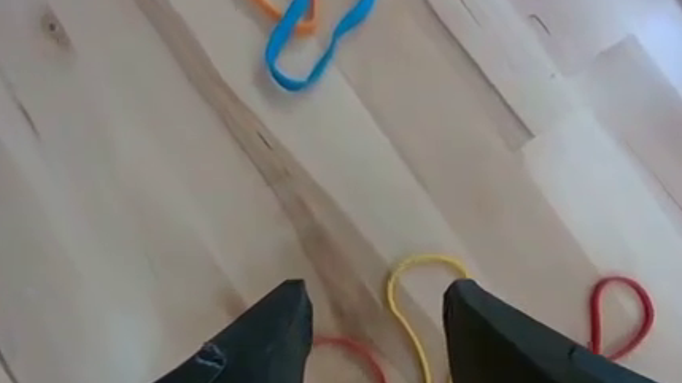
(1) Pixel (420, 282) — depth?
Solution: 21.2 cm.
(2) What is the distance between pixel (100, 239) and pixel (414, 129), measured point to point?
Solution: 13.6 cm.
(3) What is the Euclidean distance between pixel (383, 194) and pixel (215, 367)?
Solution: 15.8 cm.
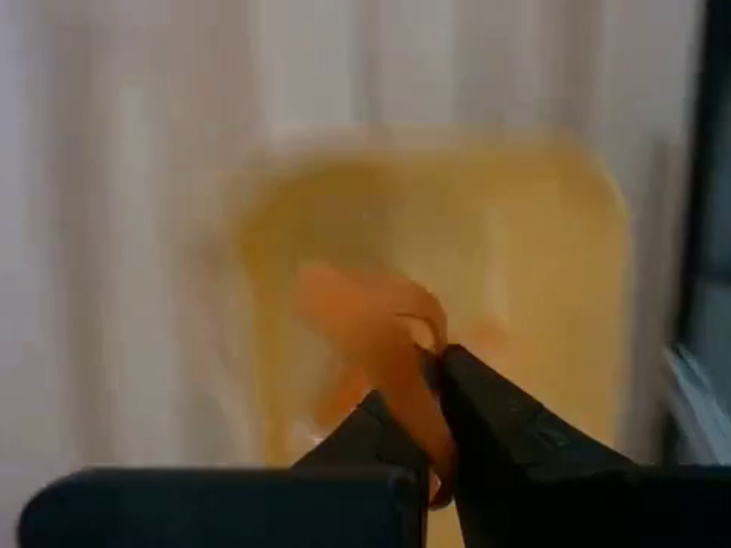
(4) Pixel (92, 28) — depth?
Solution: 20.2 cm.
(5) What is the distance between pixel (81, 54) and pixel (658, 428), measured point to point?
Solution: 36.0 cm.
(6) What is the Euclidean distance between pixel (436, 49) and pixel (649, 364)?
Solution: 21.7 cm.
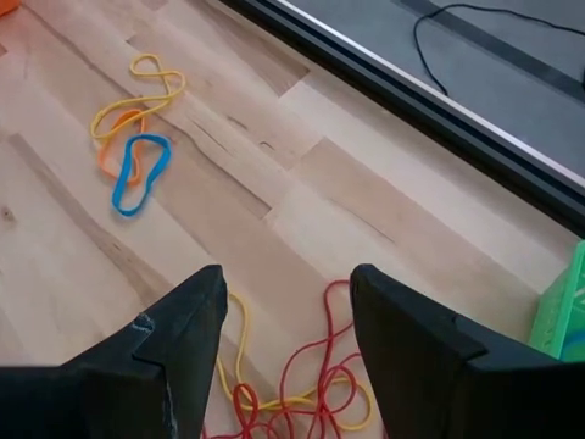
(7) Pixel (552, 220) — depth?
Solution: 28.7 cm.
(8) What is the distance between pixel (335, 371) and pixel (507, 234), measured point to point?
Solution: 15.0 cm.
(9) What is the Euclidean distance between pixel (180, 144) and pixel (317, 217)?
Solution: 12.7 cm.
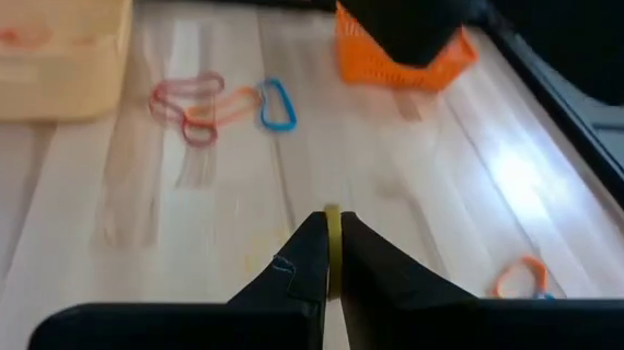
(10) Pixel (99, 22) — depth?
Solution: 36.9 cm.
(11) What is the distance between pixel (290, 24) and pixel (470, 185), measured point to point?
Solution: 29.0 cm.
(12) What is the Euclidean distance between pixel (99, 22) and pixel (87, 193)?
Solution: 21.6 cm.
